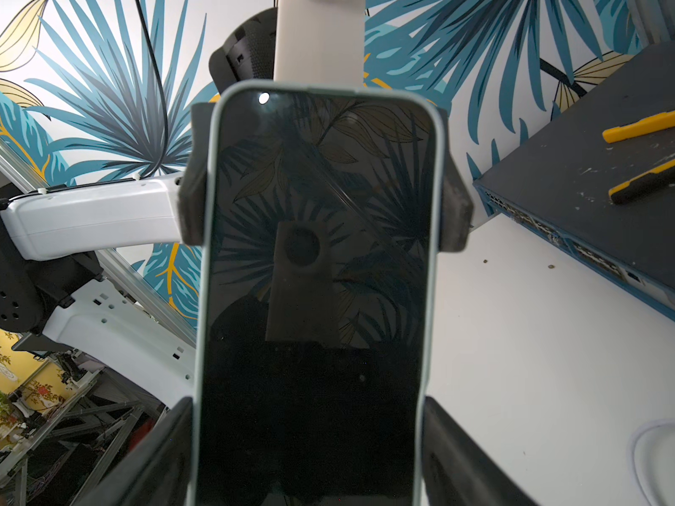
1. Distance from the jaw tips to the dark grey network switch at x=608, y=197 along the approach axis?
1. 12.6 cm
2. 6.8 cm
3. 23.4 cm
3
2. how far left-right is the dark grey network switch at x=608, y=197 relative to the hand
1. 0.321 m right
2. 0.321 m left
1
